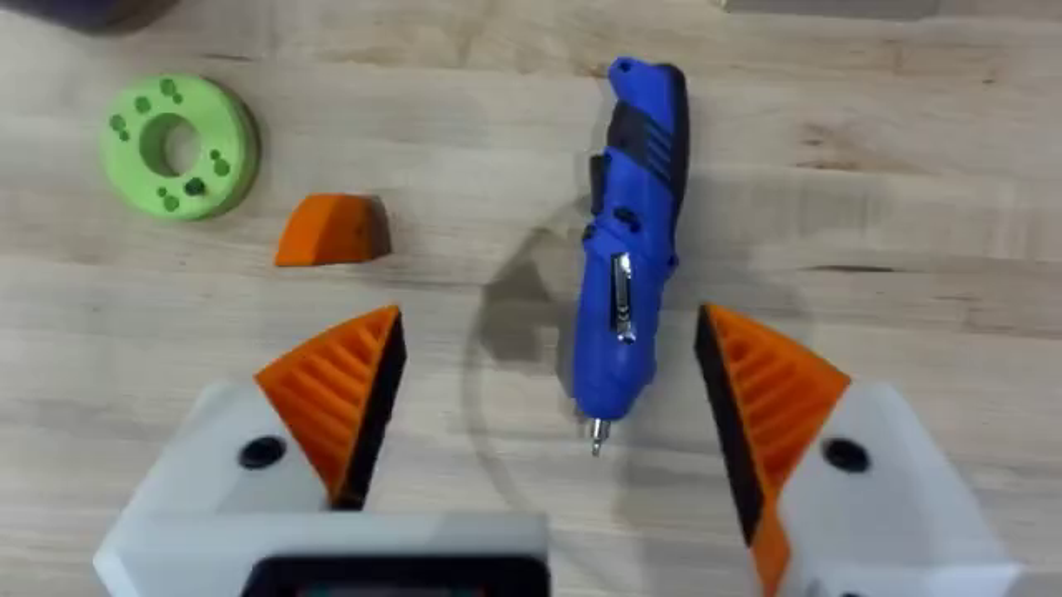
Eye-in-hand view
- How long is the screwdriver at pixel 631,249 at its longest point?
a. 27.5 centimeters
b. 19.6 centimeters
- b. 19.6 centimeters
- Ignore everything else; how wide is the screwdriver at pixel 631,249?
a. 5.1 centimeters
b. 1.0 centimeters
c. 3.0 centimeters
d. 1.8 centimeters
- a. 5.1 centimeters
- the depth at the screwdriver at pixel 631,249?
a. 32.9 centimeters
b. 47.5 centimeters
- a. 32.9 centimeters
